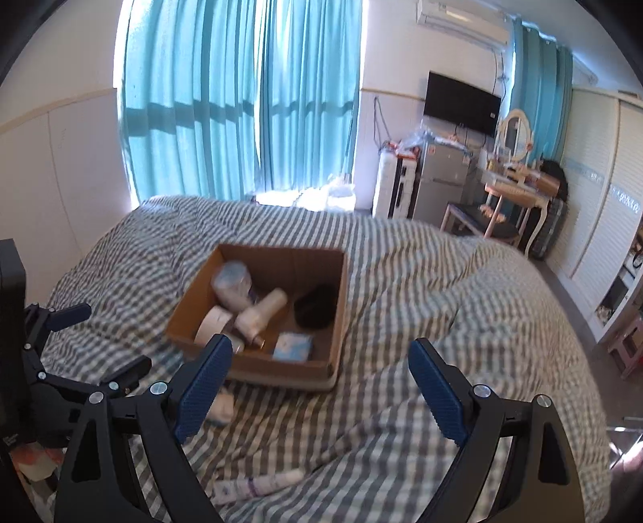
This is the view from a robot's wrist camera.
[request] Compute the depth of the point at [279, 120] in camera coordinates.
[reply] About 6.6 ft from the camera.
[request] Compute the depth of the point at [314, 183] in camera coordinates.
[reply] About 7.8 ft from the camera.
[request] Compute the depth of the point at [266, 194] in camera coordinates.
[reply] About 7.7 ft from the camera.
